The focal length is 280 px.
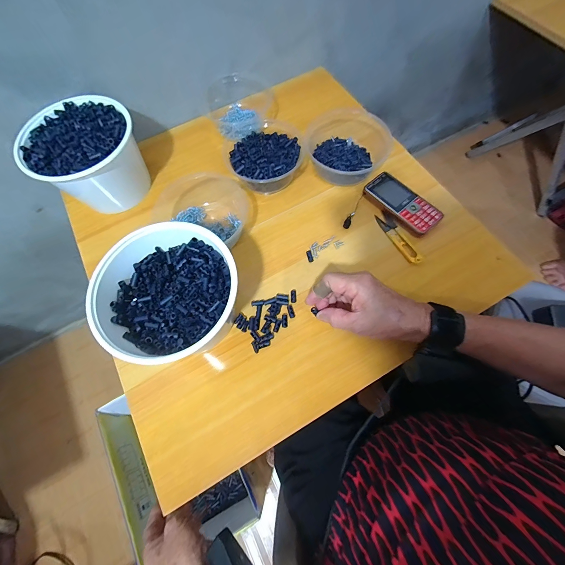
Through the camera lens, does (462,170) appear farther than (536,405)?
Yes

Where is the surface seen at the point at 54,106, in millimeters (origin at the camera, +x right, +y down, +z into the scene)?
(-358, -277, 441)

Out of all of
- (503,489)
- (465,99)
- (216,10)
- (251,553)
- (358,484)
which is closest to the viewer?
(503,489)

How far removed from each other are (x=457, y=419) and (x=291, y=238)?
13.51 inches

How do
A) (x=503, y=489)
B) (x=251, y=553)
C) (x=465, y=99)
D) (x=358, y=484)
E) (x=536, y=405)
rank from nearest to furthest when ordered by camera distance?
(x=503, y=489)
(x=358, y=484)
(x=536, y=405)
(x=251, y=553)
(x=465, y=99)

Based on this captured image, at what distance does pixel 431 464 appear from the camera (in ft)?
0.952

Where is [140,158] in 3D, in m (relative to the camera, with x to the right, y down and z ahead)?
(-0.247, -0.216, 0.489)

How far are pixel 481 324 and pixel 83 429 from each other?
3.450 ft

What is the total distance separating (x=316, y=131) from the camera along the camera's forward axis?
1.738 feet

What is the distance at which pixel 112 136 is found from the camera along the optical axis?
1.395 ft

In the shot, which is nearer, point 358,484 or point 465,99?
point 358,484

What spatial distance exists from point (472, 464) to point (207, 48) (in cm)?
73.1

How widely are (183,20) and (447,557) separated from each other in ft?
2.512

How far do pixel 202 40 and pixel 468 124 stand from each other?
116.9 cm

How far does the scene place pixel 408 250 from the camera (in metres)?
0.441

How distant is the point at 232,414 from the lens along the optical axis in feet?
1.205

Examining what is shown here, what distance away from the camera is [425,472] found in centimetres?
28.6

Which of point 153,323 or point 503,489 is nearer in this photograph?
point 503,489

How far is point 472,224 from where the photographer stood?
0.453m

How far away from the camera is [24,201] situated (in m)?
0.548

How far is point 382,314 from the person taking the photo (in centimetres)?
32.6

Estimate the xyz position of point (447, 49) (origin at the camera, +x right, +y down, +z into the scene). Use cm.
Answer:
(49.3, -69.8, 83.2)

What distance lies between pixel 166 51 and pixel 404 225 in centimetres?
51.3
